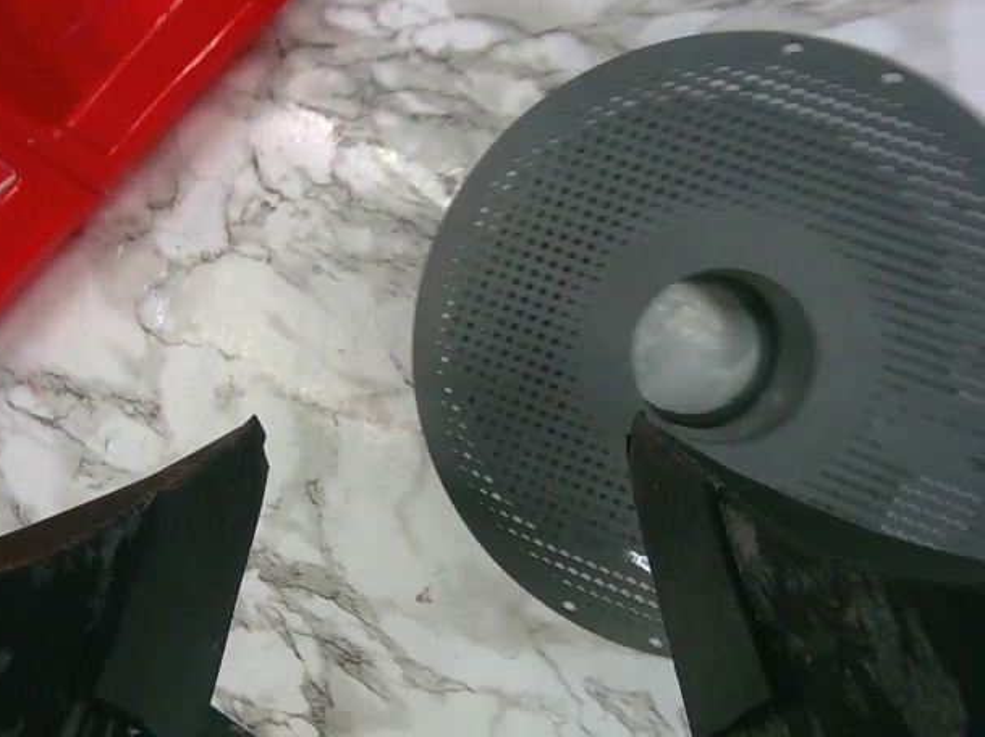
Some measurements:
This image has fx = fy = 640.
The black round spool is at a depth of 7.5 inches.
The lateral offset of the black round spool from the gripper fingertips is 4.0 inches right.
